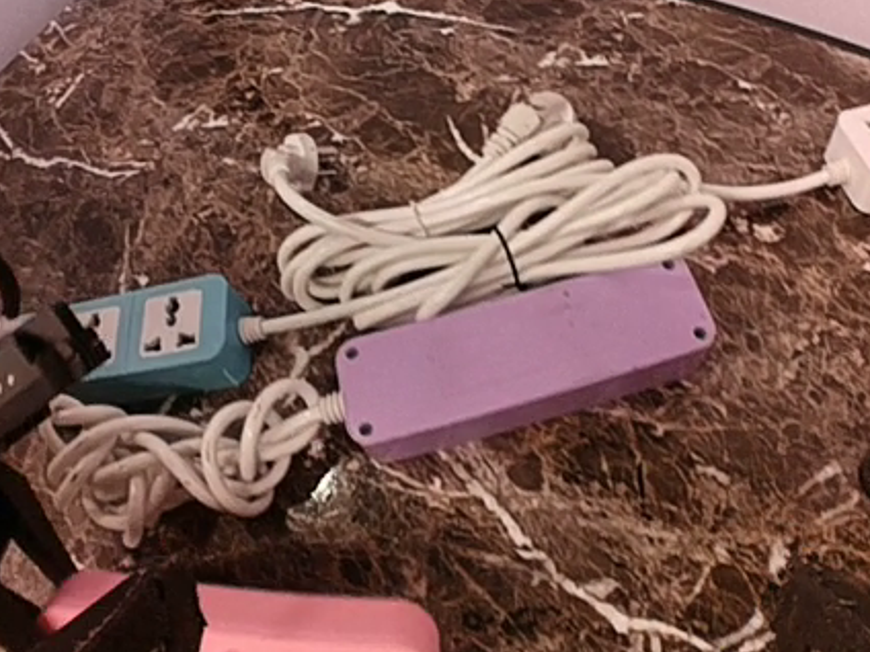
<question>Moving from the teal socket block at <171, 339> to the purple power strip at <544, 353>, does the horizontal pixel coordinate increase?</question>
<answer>yes</answer>
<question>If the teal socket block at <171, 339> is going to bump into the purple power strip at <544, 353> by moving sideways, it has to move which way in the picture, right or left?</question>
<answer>right</answer>
